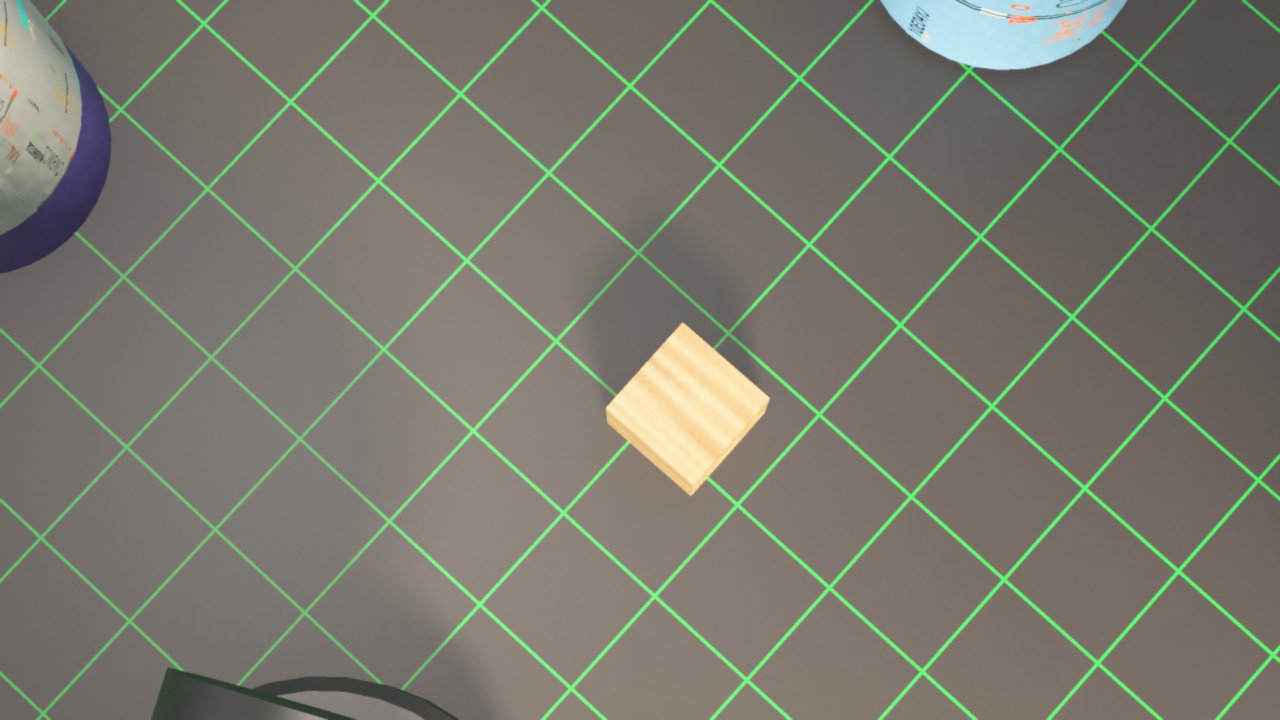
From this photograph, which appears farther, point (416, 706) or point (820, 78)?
point (820, 78)

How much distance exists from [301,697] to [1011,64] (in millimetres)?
269

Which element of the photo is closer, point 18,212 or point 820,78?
point 18,212

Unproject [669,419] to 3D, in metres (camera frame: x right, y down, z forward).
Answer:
(0.008, 0.016, 0.695)

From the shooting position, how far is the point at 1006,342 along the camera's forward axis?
0.731 metres

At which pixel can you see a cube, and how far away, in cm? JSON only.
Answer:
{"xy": [686, 409], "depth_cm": 69.6}

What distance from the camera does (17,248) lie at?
2.342 ft

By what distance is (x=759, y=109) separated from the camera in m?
0.741

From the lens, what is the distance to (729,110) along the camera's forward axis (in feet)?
2.431

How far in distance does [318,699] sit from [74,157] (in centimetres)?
16.3

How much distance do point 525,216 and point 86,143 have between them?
12.6 cm

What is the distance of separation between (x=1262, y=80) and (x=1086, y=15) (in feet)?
0.255

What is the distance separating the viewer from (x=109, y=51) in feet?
2.440

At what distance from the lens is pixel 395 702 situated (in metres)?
0.681

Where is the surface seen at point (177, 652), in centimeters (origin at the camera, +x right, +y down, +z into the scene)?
(-13.0, 8.3, 71.8)

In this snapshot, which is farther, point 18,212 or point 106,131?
point 106,131

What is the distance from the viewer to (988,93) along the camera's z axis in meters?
0.742

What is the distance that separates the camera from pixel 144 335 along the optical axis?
73.1cm
